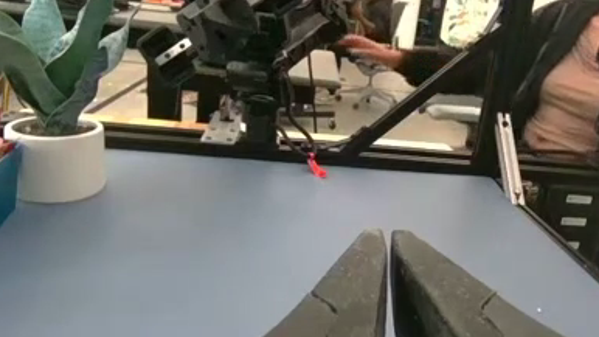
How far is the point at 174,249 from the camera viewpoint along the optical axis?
486 mm

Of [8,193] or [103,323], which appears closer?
[103,323]

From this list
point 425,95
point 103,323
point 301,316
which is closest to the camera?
point 301,316

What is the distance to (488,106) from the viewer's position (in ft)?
2.557

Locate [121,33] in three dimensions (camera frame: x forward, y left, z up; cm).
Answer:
(55.7, 19.0, 14.6)

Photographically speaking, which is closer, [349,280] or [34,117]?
[349,280]

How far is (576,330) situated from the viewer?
41.1cm

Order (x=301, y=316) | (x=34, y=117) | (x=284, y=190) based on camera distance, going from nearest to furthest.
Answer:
(x=301, y=316) < (x=34, y=117) < (x=284, y=190)

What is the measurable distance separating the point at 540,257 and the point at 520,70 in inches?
13.83

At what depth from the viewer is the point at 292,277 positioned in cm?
45.2

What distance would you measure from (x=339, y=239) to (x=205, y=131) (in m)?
0.365

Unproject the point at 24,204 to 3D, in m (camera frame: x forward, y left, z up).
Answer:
(0.553, 0.288, -0.037)

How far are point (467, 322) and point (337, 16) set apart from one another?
0.844 meters

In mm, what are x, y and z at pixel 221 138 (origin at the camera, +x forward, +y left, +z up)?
(785, 118, 45)

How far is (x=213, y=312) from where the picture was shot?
395 mm

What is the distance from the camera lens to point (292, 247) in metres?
0.506

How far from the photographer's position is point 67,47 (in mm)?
519

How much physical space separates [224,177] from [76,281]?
277mm

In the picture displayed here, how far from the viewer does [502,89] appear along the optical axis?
0.770 meters

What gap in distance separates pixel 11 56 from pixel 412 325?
524mm

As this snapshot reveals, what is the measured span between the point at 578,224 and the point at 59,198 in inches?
30.24

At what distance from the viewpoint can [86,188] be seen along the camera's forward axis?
580 millimetres

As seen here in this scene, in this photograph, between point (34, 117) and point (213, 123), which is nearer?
point (34, 117)
